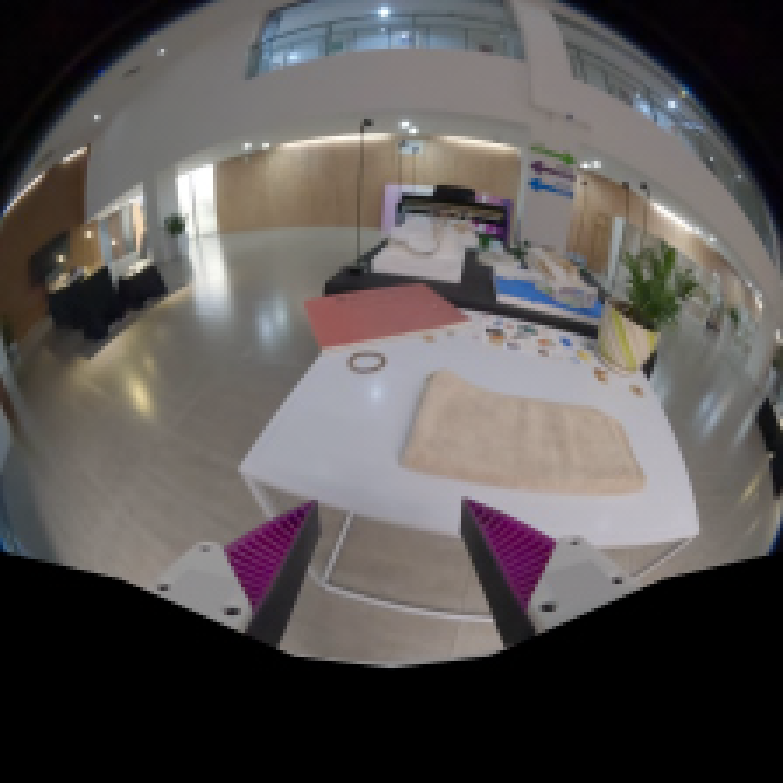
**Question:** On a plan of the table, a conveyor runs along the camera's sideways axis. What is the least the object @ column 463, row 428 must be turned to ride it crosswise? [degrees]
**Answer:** around 77°

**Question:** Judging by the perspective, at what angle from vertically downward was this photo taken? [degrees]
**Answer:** around 49°

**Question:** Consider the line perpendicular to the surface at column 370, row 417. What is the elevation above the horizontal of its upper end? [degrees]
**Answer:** around 90°

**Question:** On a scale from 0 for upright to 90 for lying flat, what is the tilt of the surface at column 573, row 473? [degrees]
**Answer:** around 88°

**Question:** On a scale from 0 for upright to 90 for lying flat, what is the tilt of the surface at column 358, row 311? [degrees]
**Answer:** around 89°

